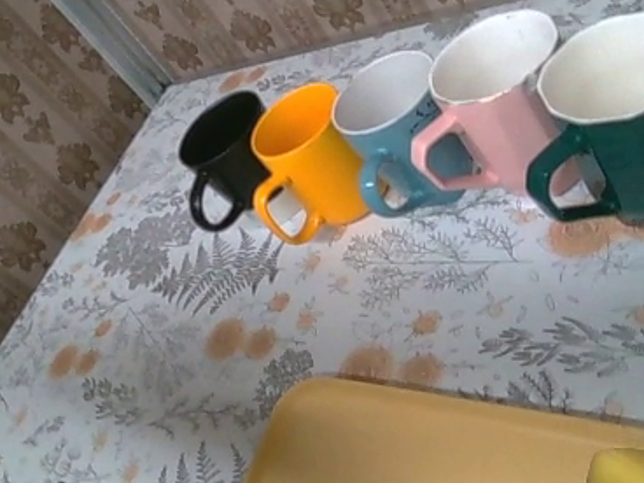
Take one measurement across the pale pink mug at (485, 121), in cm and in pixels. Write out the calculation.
Real size: about 11.2 cm
Endpoints: (482, 186), (490, 18)
Size in pixels = sqrt((490 - 482)^2 + (186 - 18)^2) = 168 px
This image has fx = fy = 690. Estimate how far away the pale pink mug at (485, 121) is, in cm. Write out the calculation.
Depth = focal length * real size / size in pixels = 690 * 11.2 / 168 = 46.0 cm
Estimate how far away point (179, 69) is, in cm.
102.3
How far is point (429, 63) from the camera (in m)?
0.480
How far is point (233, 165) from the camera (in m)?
0.574
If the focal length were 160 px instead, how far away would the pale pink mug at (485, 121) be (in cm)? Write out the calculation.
Depth = focal length * real size / size in pixels = 160 * 11.2 / 168 = 10.7 cm
